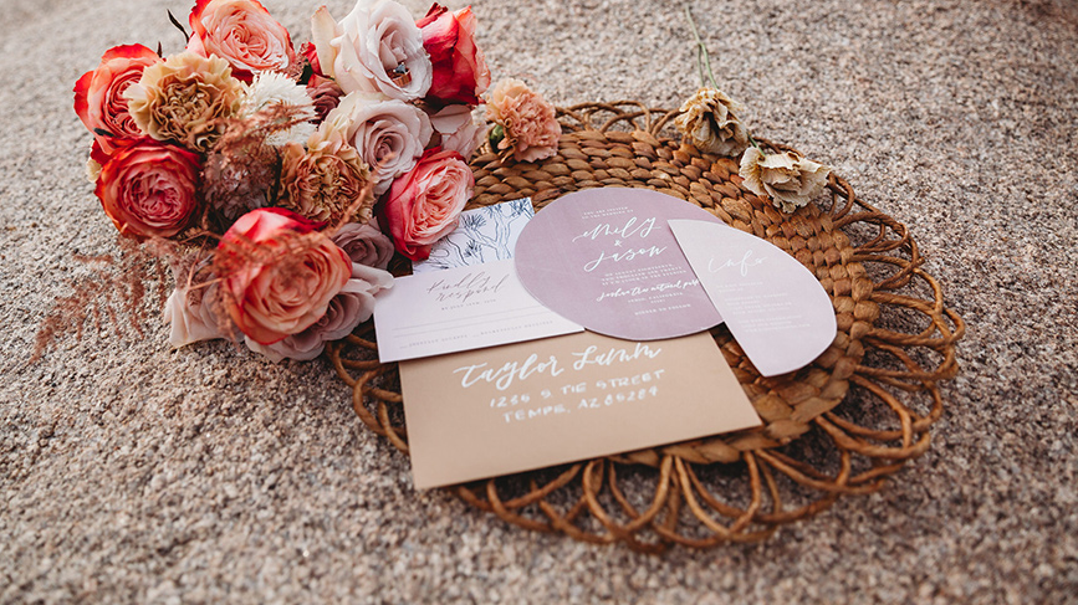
The dried carnation at (185, 100) sits 42.8cm from the camera.
The z-distance from the camera to the round woven mat is 42.8cm.
Point (674, 390) has a depth from the camera of 43.9cm.
From where the picture was taken, the kraft paper envelope is about 43.9cm away.
The flower bouquet is at a depth of 44.6cm.
From where the picture was taken, point (1059, 232) is about 58.0cm away.
The z-distance from the camera to point (944, 463) is 44.1cm.
